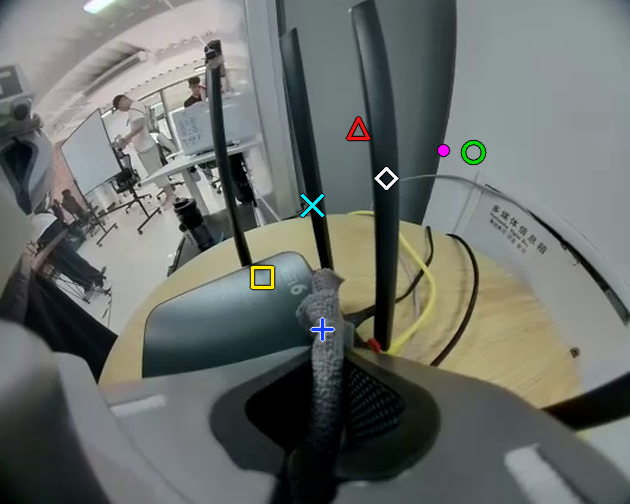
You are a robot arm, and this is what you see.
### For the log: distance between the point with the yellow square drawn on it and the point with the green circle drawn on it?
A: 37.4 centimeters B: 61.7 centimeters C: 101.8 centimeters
A: 37.4 centimeters

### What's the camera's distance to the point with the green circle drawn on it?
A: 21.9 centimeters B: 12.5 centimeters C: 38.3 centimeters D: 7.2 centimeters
A: 21.9 centimeters

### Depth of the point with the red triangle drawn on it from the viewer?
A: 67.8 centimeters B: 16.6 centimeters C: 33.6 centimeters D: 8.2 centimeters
C: 33.6 centimeters

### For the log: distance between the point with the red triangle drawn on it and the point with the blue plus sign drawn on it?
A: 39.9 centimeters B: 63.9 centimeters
A: 39.9 centimeters

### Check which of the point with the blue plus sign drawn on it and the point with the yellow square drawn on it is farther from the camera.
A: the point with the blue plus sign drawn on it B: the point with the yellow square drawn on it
B: the point with the yellow square drawn on it

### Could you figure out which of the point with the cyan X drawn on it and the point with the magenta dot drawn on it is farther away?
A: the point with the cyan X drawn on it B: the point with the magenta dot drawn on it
B: the point with the magenta dot drawn on it

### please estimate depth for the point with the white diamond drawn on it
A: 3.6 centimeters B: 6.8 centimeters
B: 6.8 centimeters

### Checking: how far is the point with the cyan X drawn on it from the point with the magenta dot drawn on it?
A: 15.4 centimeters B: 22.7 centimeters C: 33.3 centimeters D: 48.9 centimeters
C: 33.3 centimeters

